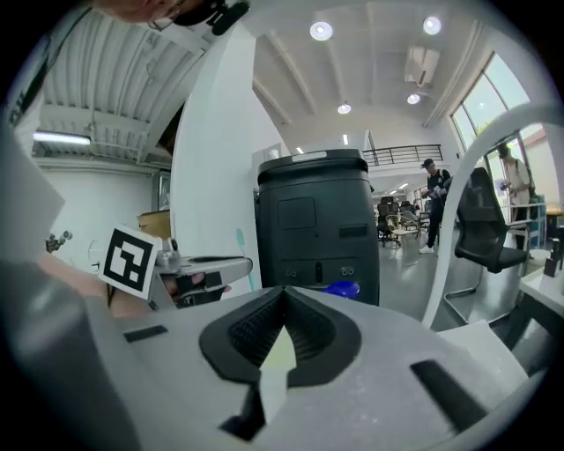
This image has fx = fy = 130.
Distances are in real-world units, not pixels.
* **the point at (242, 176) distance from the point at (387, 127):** 269 inches.
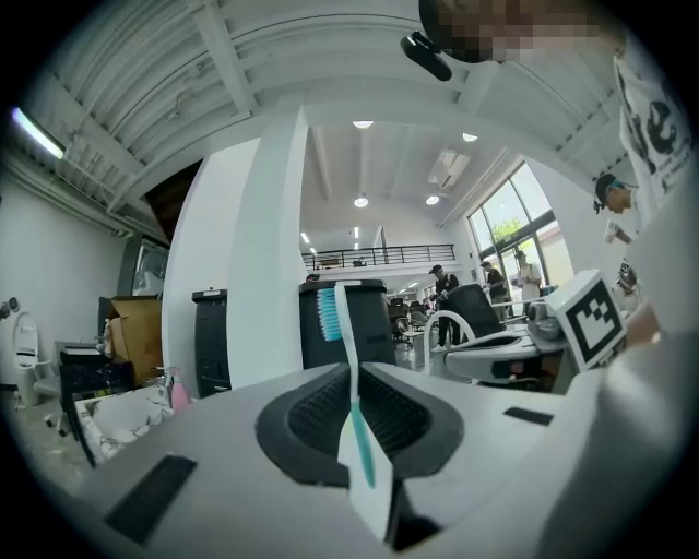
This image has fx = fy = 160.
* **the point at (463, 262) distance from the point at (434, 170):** 149 inches.
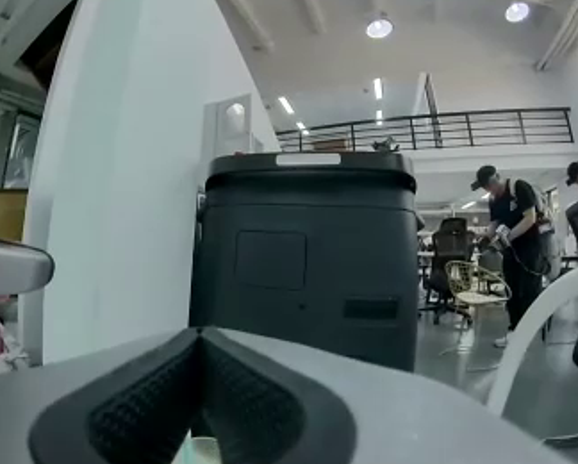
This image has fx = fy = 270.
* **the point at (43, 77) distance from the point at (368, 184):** 124 inches.
